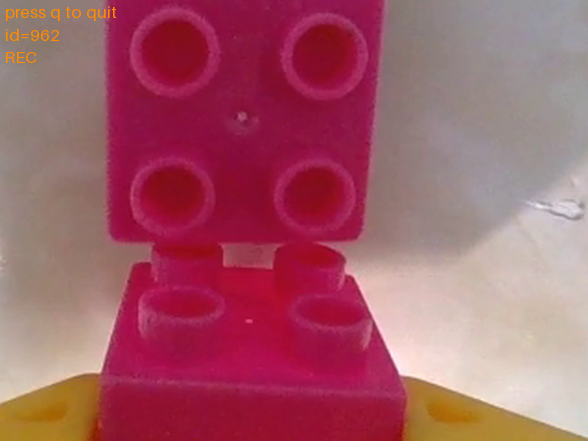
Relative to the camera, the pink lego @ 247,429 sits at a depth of 7.8 cm.
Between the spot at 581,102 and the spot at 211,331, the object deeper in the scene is the spot at 581,102.
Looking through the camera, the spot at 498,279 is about 12.0 cm away.
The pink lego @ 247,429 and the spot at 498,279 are 5.8 cm apart.
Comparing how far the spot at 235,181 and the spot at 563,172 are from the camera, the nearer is the spot at 235,181.
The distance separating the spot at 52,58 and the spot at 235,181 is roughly 3.4 cm.
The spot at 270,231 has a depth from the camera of 8.5 cm.
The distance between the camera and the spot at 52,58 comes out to 9.5 cm.
